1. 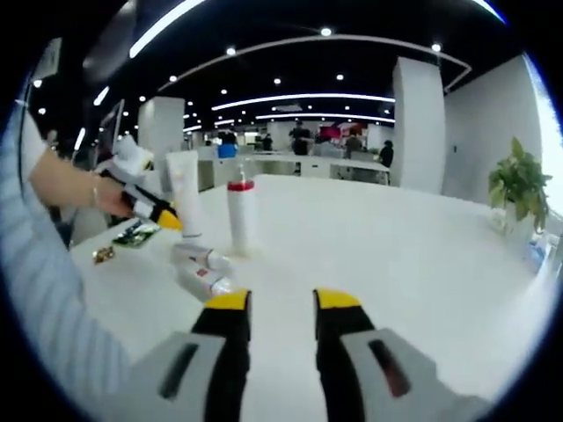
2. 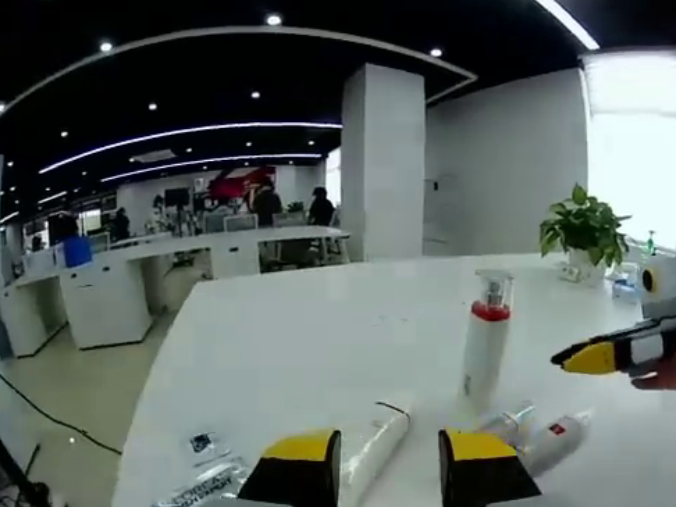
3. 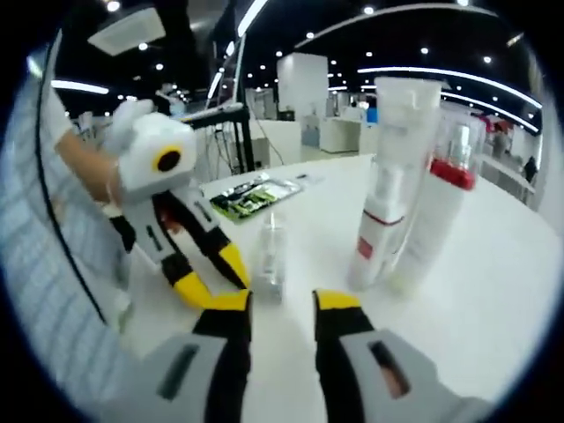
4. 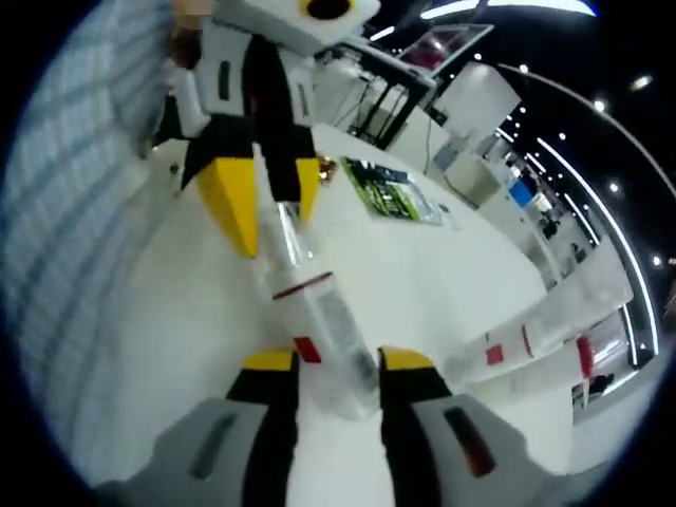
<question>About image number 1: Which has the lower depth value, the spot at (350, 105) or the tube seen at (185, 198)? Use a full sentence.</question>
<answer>When the spot at (350, 105) and the tube seen at (185, 198) are compared by distance to the camera, the closer is the tube seen at (185, 198).</answer>
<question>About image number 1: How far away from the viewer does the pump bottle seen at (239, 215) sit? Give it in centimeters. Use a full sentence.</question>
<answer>From where the picture was taken, the pump bottle seen at (239, 215) is about 29.5 cm away.</answer>
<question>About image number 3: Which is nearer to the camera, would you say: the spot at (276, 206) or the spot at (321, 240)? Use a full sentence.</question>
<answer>Between the spot at (276, 206) and the spot at (321, 240), the one that comes first in depth is the spot at (321, 240).</answer>
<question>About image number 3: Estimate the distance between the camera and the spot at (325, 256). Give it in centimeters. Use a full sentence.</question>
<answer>The spot at (325, 256) lies at roughly 20.9 cm from the camera.</answer>
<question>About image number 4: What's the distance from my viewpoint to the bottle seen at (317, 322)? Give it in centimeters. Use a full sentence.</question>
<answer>From the look of it, the bottle seen at (317, 322) is 9.7 cm from the camera.</answer>
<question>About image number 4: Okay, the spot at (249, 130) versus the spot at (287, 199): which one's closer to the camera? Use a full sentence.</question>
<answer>In the depth comparison of the spot at (249, 130) and the spot at (287, 199), the closer one is the spot at (249, 130).</answer>
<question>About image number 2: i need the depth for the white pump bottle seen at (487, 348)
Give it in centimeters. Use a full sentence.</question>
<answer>The camera's distance to the white pump bottle seen at (487, 348) comes out to 27.6 cm.</answer>
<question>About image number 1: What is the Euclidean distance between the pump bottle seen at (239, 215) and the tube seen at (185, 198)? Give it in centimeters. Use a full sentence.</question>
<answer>In the real scene, the pump bottle seen at (239, 215) and the tube seen at (185, 198) are separated by 11.0 cm, point to point.</answer>
